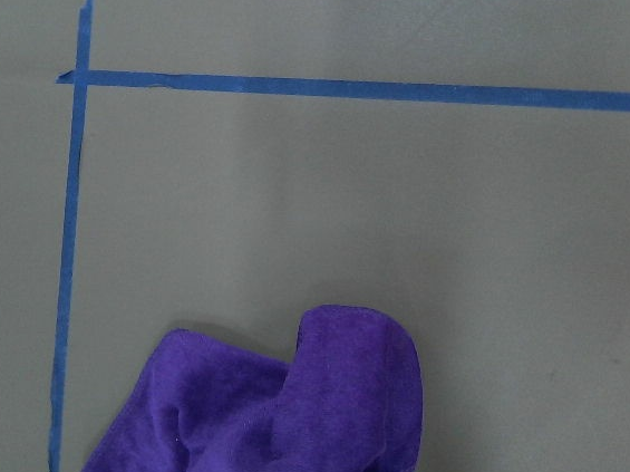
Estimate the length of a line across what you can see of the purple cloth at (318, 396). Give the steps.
Actual size ≈ 18.3 cm
Edge pixels: (131, 396), (422, 396)
Size in the image = 422 − 131 = 291 px
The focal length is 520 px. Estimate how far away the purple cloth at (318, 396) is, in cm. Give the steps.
Distance = focal length × actual size ÷ size in the image = 520 × 18.3 ÷ 291 = 32.7 cm
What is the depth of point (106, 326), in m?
0.34
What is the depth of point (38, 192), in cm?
35.3
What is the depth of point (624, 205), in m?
0.27
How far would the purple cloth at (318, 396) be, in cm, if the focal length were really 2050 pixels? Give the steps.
Distance = focal length × actual size ÷ size in the image = 2050 × 18.3 ÷ 291 = 128.9 cm
